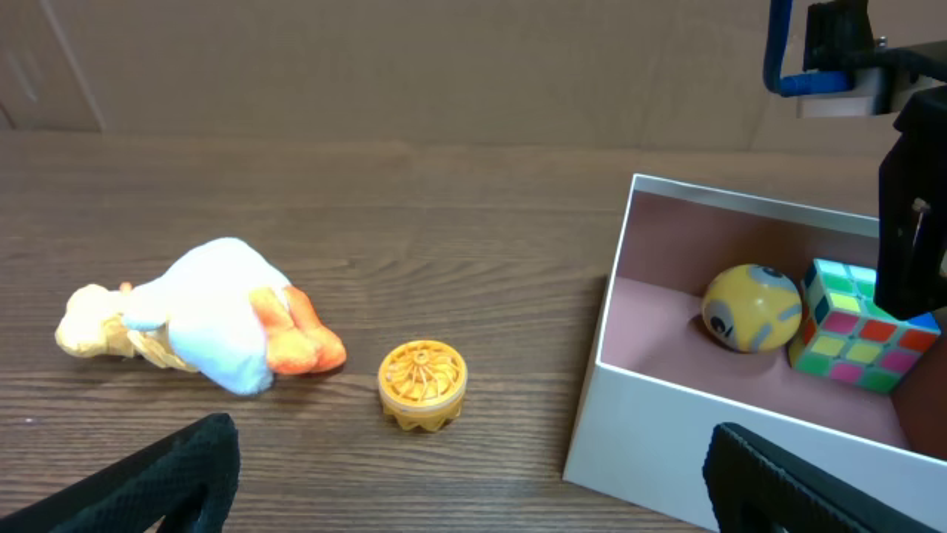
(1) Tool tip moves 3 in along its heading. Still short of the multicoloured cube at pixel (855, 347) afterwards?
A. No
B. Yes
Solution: B
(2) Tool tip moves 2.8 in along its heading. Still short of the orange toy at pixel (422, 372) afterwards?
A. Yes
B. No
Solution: A
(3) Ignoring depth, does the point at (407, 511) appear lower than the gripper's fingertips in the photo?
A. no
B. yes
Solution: B
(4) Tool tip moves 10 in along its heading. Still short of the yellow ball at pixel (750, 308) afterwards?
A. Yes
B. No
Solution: B
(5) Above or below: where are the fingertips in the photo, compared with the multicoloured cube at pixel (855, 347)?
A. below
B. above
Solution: A
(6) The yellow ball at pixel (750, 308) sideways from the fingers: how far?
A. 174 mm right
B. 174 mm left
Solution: A
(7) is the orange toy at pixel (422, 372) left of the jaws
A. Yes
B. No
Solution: A
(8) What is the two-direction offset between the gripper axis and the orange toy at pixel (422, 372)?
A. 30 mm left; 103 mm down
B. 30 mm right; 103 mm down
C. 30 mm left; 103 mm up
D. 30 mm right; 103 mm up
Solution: A
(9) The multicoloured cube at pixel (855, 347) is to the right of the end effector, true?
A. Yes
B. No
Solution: A
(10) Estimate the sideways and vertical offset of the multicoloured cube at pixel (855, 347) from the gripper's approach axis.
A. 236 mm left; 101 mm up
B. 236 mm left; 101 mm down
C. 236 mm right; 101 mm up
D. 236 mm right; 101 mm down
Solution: D
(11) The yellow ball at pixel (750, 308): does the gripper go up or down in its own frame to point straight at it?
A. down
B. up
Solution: A
